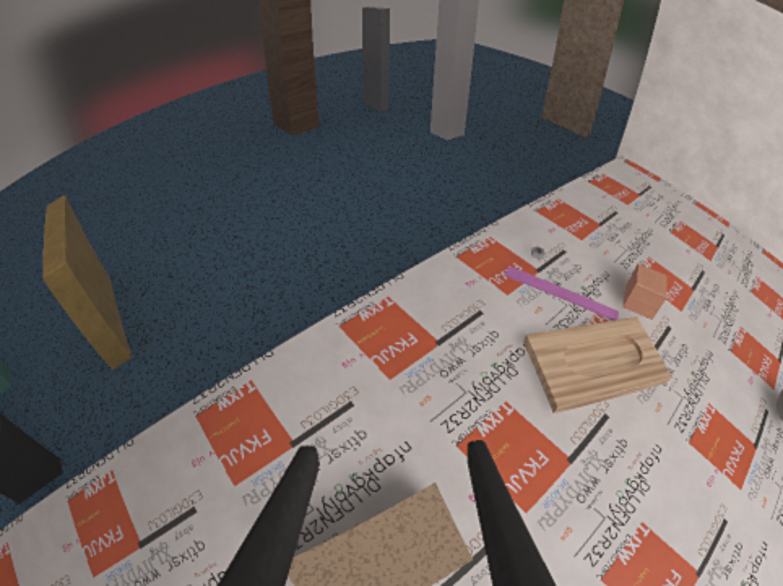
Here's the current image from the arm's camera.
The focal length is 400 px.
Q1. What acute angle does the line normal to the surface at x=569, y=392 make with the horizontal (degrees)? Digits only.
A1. 90

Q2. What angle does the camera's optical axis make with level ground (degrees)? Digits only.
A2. 46

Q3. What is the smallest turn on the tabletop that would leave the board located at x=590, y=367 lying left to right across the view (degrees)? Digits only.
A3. 9

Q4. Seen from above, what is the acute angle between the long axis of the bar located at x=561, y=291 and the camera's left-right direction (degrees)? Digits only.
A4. 30

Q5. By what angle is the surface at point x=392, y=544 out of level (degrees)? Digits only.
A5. 39

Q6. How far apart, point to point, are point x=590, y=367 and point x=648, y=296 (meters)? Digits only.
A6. 0.130

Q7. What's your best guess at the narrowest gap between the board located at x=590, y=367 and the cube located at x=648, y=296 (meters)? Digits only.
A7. 0.020

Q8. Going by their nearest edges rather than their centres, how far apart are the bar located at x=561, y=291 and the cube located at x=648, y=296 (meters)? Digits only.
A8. 0.013

